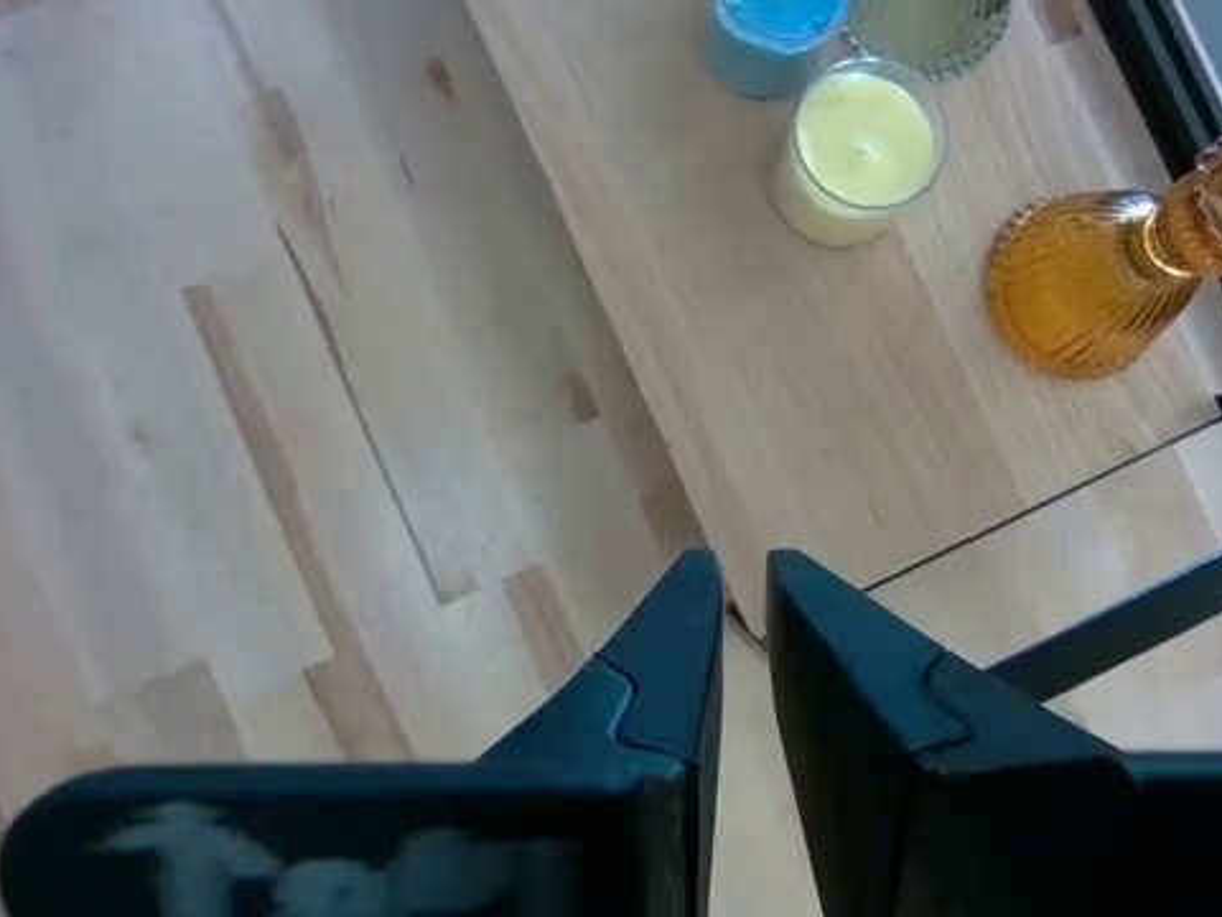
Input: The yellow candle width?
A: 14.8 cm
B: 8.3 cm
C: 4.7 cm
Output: C
